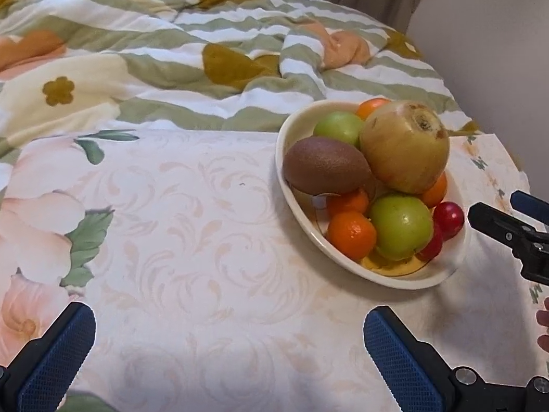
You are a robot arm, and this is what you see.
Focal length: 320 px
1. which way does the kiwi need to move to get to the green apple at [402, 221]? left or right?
Right.
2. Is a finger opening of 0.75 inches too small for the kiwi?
Yes.
